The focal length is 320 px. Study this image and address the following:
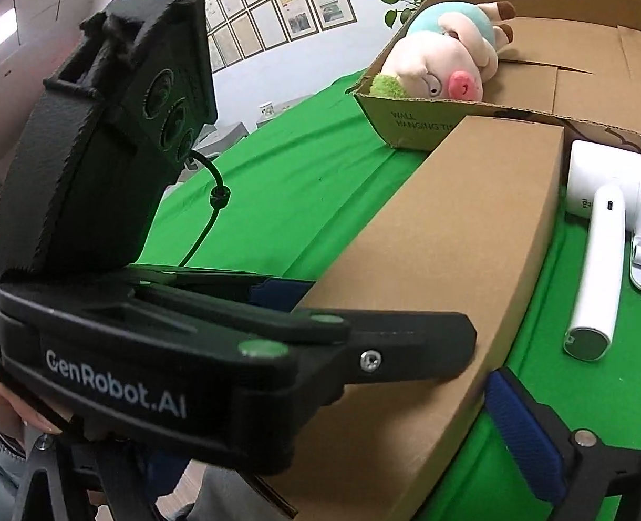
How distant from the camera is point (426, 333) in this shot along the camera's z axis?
0.277ft

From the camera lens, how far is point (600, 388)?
0.107 meters

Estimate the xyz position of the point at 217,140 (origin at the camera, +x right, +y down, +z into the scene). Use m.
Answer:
(-0.674, -0.765, 1.916)

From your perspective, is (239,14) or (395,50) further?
(239,14)

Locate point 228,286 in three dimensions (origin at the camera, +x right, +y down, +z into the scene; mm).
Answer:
(-45, 12, 155)

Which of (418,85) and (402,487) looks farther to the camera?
(418,85)

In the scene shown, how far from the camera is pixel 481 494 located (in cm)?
10.1

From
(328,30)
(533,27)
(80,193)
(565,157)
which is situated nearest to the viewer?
(80,193)

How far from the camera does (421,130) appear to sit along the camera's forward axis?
26.9 centimetres

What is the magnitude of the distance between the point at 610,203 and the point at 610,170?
26 millimetres

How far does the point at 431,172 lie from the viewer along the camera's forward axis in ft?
0.572

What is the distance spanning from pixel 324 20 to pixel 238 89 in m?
1.060

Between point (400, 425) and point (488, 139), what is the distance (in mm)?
180

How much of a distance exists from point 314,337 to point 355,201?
24.0 cm

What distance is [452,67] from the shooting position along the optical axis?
0.784ft

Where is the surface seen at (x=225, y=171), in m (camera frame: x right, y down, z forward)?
(-0.153, -0.142, 0.490)

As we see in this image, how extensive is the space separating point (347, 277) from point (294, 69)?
1982 millimetres

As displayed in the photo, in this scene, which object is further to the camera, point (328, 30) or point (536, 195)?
point (328, 30)

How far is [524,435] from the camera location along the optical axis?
0.073 meters

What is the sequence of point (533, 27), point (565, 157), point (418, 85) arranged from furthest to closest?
1. point (533, 27)
2. point (418, 85)
3. point (565, 157)

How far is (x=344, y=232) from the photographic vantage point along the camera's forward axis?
0.271 m

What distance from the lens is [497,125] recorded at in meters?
0.189

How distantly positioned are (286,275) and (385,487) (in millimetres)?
192
